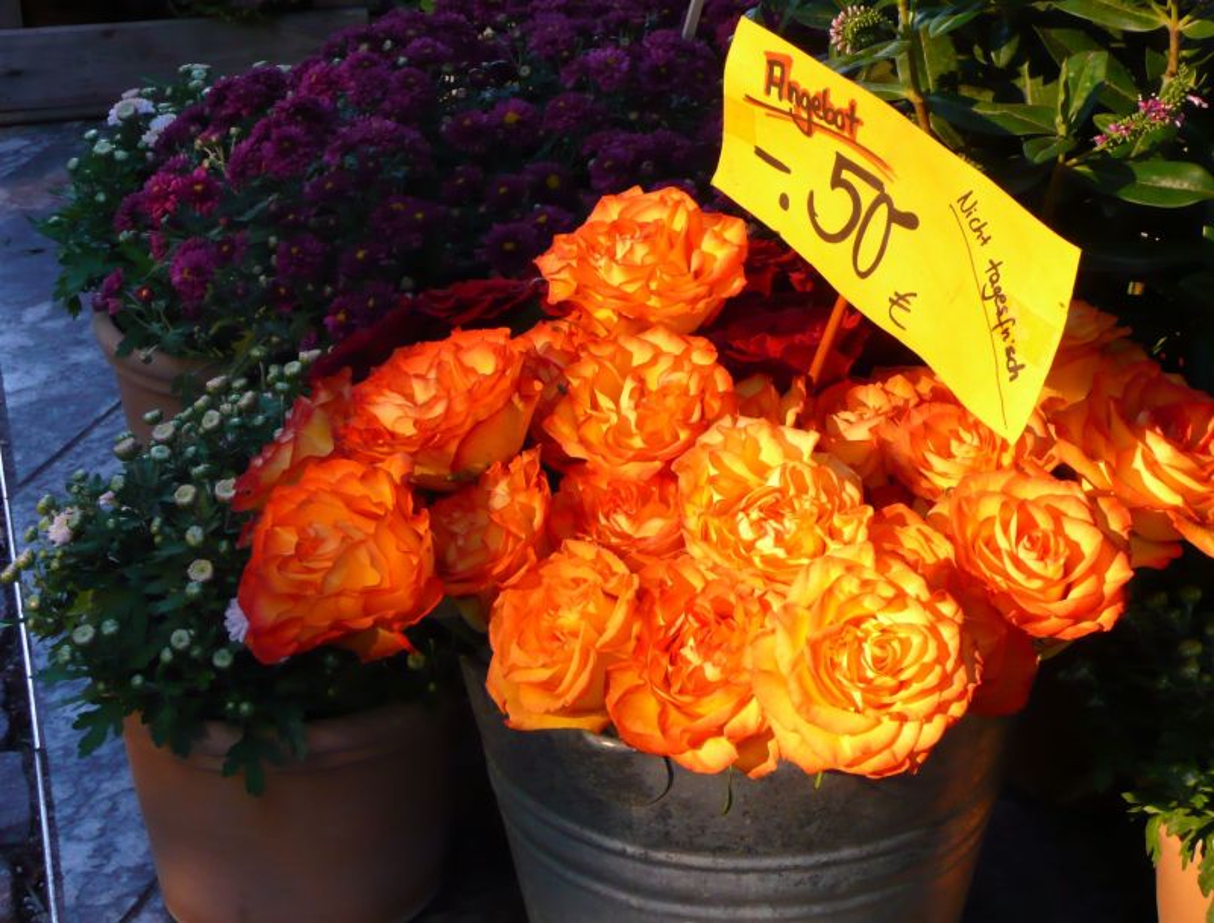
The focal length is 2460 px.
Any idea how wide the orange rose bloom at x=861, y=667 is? 8.2 cm
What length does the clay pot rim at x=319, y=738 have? 15.0 cm
